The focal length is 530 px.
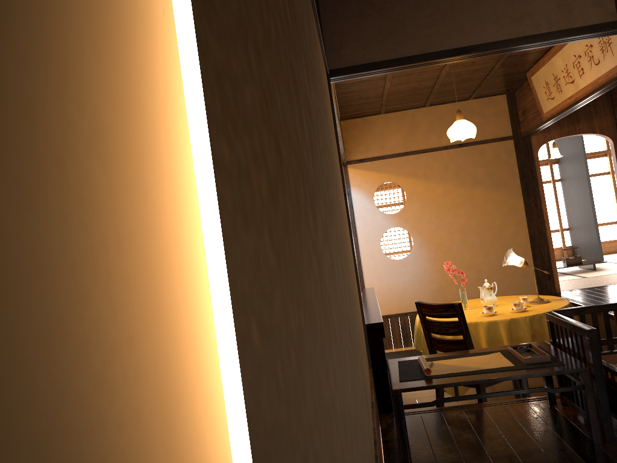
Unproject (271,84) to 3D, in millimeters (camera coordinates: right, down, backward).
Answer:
(-34, -120, -487)

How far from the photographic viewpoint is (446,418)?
2934 millimetres

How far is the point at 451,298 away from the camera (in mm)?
6829

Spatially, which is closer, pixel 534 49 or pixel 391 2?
pixel 391 2

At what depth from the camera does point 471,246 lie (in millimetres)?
6826

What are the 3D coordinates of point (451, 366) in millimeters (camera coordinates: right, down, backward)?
(719, 758, -2696)

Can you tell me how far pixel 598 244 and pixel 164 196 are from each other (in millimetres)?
10603

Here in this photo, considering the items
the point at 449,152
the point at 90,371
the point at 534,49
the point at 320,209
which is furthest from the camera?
the point at 449,152

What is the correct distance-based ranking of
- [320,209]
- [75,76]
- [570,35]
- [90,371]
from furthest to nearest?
[570,35] > [320,209] > [75,76] > [90,371]

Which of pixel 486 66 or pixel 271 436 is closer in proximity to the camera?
pixel 271 436

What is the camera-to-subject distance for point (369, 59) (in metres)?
3.14

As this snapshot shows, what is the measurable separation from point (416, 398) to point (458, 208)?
2.89 m

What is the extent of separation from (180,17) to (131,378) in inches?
134

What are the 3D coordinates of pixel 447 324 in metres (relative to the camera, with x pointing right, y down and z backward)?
(0.96, 0.75, -3.69)

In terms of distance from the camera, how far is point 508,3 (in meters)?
3.07

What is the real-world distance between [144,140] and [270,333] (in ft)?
0.47

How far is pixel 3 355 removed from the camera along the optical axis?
0.58ft

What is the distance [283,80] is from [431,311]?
11.2 feet

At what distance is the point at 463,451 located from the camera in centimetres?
247

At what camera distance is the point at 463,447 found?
99.4 inches

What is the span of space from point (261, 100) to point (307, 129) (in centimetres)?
46

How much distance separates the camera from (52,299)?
0.21 meters

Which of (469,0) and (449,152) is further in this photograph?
(449,152)
